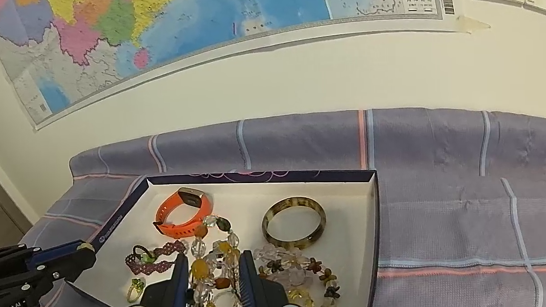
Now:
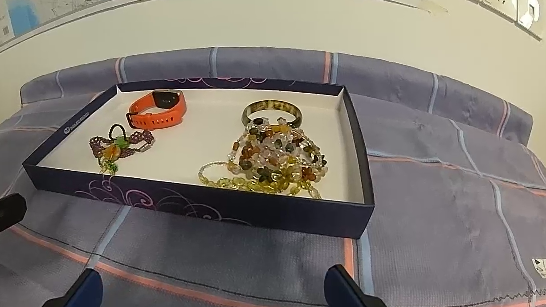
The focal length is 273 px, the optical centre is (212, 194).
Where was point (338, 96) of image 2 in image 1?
[369, 182]
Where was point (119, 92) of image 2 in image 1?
[151, 185]
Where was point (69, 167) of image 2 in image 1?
[108, 277]
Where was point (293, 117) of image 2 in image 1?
[317, 219]
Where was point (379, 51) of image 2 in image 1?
[419, 97]
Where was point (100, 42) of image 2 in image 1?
[131, 120]
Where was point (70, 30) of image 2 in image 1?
[100, 110]
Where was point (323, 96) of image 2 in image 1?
[353, 183]
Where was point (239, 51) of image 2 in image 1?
[266, 122]
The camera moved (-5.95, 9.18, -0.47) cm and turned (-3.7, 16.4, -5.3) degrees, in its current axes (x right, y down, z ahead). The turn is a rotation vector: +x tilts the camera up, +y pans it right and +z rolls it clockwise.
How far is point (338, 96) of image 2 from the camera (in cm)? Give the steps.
Match in image 1: (369, 182)
Lens distortion: too large to triangulate
Depth ≈ 26.6 cm
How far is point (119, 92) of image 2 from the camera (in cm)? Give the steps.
Match in image 1: (151, 185)
Lens distortion: too large to triangulate
Depth ≈ 34.6 cm
